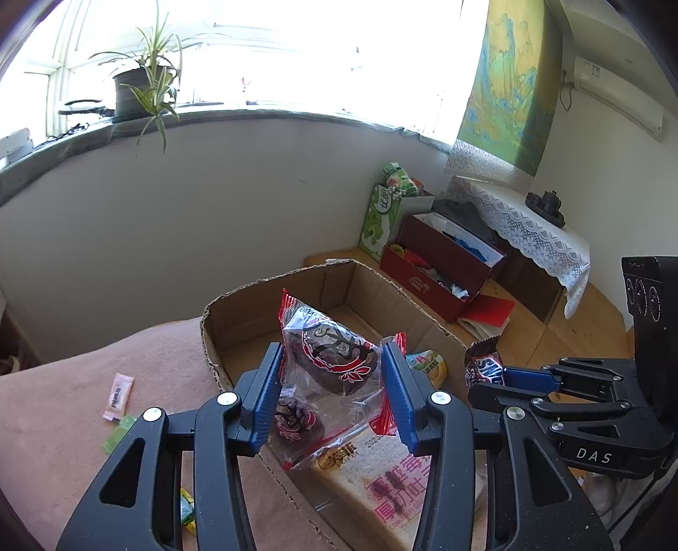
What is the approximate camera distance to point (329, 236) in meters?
0.824

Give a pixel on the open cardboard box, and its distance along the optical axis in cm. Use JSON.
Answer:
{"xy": [271, 322], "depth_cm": 24.7}

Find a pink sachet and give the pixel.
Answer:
(118,391)

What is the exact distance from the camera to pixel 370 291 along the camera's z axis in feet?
0.878

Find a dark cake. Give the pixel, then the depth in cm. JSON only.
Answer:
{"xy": [329, 354], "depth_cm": 10.9}

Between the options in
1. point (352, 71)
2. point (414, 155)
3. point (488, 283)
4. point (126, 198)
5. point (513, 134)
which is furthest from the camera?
point (352, 71)

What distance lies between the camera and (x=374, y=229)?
0.846 m

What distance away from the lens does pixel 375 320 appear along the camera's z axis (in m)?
0.271

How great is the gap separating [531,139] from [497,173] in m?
0.536

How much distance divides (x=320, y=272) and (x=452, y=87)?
6.910ft

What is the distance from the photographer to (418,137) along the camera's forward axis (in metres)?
0.758

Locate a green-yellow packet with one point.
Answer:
(428, 367)

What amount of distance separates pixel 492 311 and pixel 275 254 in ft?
2.212

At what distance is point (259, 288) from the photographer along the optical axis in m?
0.217

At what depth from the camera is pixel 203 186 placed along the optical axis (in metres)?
0.500

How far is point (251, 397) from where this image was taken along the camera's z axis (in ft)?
0.252

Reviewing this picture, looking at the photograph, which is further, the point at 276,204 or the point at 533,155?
the point at 533,155

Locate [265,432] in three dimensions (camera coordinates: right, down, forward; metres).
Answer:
(-0.023, 0.050, 0.075)

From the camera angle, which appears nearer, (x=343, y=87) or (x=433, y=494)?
(x=433, y=494)

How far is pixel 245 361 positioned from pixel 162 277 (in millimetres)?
497

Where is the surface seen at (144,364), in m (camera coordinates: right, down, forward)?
(-0.179, 0.078, 0.190)
